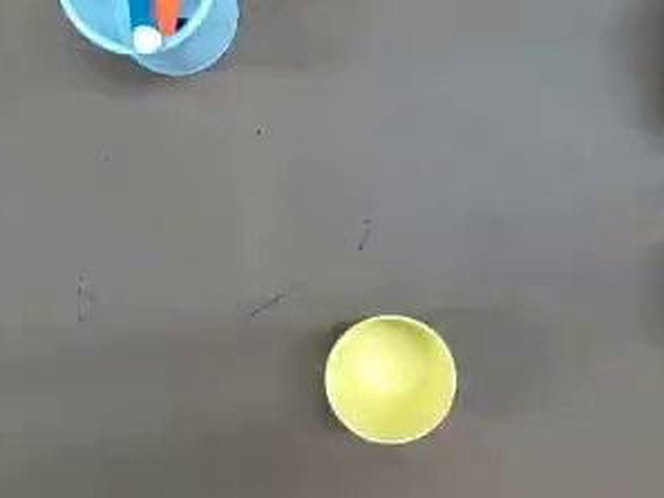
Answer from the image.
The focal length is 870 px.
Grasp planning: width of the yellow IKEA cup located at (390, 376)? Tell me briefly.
8.0 cm or so.
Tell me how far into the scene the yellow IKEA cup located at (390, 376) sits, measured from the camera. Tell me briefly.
Roughly 55.9 cm.
